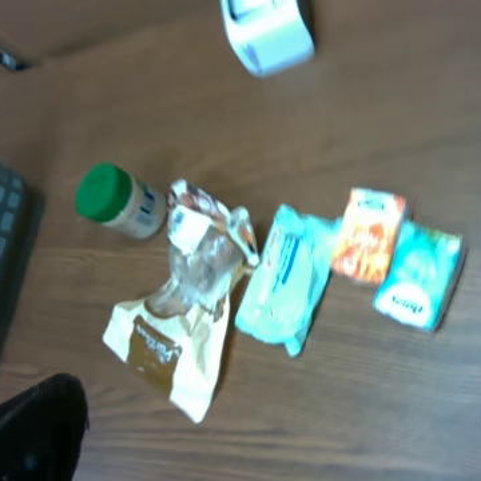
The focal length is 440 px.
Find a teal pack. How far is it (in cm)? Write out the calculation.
Position in the image: (289, 279)
Endpoints: (264, 343), (313, 217)
Size in pixels = √((313 - 264)² + (343 - 217)²) = 135 px
Physical size ≈ 12.6 cm
Depth = focal length · physical size / size in pixels = 440 · 12.6 / 135 = 41.1 cm
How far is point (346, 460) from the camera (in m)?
0.346
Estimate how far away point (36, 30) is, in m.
0.784
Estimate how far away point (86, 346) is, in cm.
53.1
